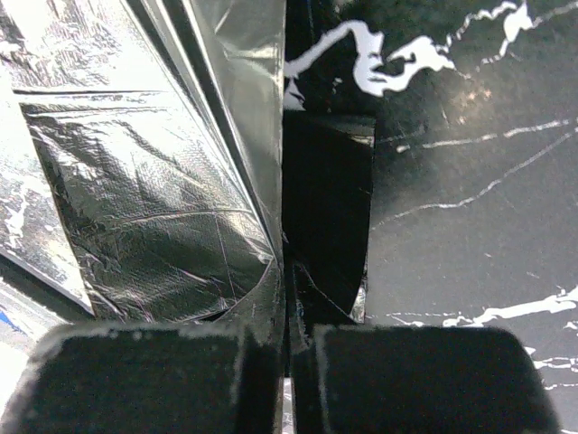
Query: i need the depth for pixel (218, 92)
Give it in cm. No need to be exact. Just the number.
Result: 11
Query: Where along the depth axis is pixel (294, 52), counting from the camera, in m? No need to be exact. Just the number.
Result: 0.09
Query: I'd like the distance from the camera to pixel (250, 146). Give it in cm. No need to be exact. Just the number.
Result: 11
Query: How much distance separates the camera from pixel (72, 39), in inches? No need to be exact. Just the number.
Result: 4
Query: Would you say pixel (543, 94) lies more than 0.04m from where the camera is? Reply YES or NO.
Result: YES
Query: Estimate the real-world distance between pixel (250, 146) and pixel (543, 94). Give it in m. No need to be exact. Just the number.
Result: 0.08
